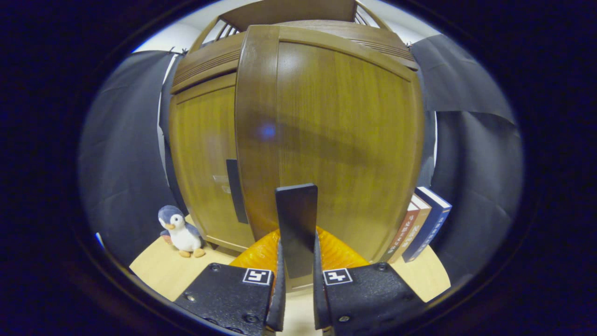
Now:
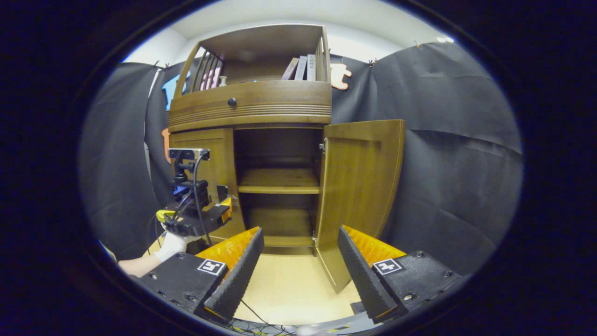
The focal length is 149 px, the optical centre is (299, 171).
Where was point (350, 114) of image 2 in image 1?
hidden
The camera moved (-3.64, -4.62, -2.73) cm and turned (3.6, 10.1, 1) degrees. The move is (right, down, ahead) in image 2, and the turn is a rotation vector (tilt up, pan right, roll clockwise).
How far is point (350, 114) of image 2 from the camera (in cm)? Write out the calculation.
In image 1: hidden, so can't triangulate
Depth by eye ≈ 34.4 cm
